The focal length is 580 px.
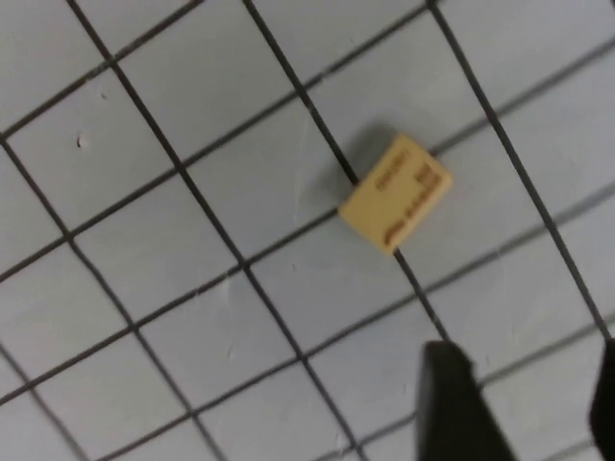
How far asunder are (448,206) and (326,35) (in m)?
0.07

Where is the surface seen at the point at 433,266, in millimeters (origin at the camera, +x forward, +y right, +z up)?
(215, 48, -8)

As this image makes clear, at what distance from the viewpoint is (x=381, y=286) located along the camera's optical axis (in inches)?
8.59

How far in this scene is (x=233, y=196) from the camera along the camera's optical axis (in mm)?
212

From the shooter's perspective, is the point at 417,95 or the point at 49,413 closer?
the point at 417,95

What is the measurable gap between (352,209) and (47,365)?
137 millimetres

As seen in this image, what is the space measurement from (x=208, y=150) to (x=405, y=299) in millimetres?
92

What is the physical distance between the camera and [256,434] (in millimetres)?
236

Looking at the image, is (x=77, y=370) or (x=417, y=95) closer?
(x=417, y=95)

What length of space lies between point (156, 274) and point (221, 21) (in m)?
0.09

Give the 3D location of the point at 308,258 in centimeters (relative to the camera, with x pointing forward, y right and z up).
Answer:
(21.6, 0.2, -0.6)

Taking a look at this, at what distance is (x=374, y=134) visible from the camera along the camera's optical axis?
8.10 inches

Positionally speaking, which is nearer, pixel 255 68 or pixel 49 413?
pixel 255 68

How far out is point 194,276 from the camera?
221mm

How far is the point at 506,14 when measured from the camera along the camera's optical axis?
0.19m

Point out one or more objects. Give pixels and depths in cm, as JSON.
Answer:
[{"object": "eraser", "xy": [396, 195], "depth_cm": 20.4}]

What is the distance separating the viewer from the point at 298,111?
20.4cm

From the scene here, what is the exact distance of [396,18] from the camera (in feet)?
0.65
